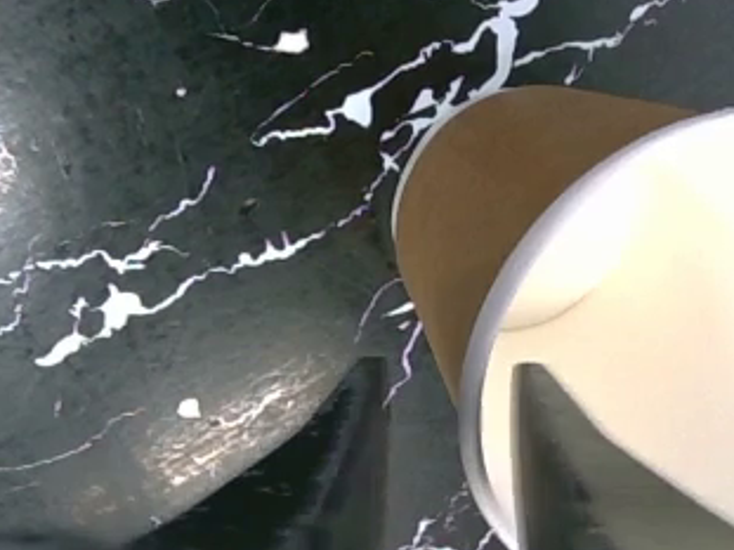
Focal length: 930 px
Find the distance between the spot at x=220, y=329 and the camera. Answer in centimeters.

22.4 centimeters, roughly.

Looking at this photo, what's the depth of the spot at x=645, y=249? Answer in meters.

Looks like 0.212 meters.

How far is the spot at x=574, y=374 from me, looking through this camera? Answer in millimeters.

About 218 millimeters from the camera.

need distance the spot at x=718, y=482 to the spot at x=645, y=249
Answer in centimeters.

About 6.0 centimeters, straight-line.

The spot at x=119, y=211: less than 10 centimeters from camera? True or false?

false

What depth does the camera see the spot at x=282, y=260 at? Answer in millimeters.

It's roughly 221 millimeters from the lens.

